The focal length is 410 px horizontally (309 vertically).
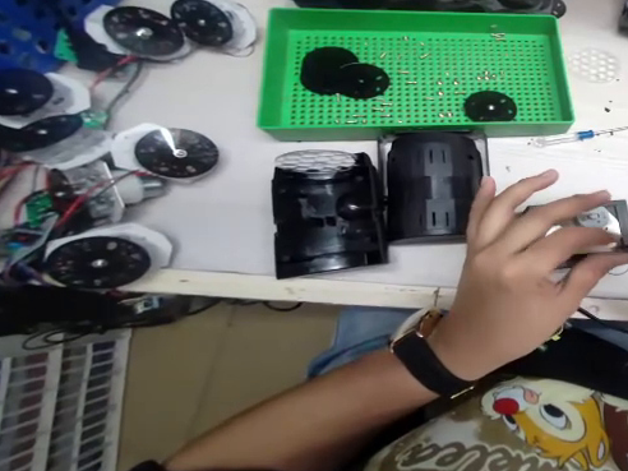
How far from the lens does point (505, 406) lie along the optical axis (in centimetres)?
23.6

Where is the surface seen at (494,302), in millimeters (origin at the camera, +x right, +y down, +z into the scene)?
(85, 50, 210)

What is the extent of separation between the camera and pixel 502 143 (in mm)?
327

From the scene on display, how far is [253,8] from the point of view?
424 mm

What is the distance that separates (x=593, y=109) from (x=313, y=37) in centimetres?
26.9

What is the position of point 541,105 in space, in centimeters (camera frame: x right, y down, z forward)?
(17.7, -14.9, 31.2)

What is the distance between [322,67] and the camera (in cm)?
38.6

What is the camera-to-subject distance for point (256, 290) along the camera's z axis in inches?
14.45

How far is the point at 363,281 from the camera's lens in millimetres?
341

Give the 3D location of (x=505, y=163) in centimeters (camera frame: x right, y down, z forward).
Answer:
(14.4, -7.7, 32.3)

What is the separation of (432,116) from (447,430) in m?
0.292

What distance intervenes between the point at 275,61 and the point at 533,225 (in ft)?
0.973

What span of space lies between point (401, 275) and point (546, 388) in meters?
0.145

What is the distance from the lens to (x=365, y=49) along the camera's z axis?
37.9cm

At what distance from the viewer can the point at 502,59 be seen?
333 millimetres

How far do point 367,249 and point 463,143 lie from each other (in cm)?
13.3

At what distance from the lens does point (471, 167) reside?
30.5cm

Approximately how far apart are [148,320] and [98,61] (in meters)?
0.927
